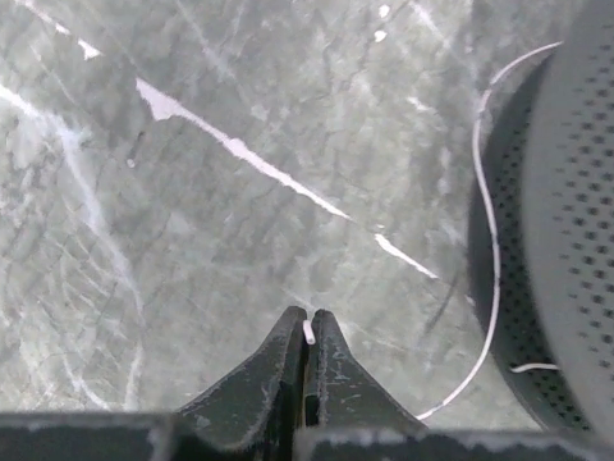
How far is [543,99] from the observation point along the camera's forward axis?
0.480 ft

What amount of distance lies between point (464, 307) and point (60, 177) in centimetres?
16.5

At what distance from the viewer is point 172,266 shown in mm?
215

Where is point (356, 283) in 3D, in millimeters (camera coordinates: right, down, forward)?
(19, 20, 210)

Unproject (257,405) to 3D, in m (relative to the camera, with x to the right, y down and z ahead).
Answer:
(-0.007, 0.026, 0.082)

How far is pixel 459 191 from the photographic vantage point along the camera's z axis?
8.37 inches

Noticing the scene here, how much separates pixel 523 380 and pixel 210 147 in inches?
5.84

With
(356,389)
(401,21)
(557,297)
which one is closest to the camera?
(356,389)

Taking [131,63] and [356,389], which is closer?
[356,389]

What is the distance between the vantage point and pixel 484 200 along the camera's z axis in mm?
209

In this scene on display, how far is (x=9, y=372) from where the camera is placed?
21.3 centimetres

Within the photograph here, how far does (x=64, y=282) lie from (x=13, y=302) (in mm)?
21

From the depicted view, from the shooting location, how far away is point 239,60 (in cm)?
22.6

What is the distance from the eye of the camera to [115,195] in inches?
8.68

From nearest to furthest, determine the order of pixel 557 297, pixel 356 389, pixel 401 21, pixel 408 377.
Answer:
pixel 356 389
pixel 557 297
pixel 408 377
pixel 401 21

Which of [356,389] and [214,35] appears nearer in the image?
[356,389]

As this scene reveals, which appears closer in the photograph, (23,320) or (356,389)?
(356,389)

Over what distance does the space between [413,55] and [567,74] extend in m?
0.08

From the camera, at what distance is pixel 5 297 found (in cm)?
21.7

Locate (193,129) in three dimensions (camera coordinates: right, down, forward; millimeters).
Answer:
(-44, -39, 222)

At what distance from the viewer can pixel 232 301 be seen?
212 millimetres

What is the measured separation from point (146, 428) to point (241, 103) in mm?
199

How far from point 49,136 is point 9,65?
3.5cm
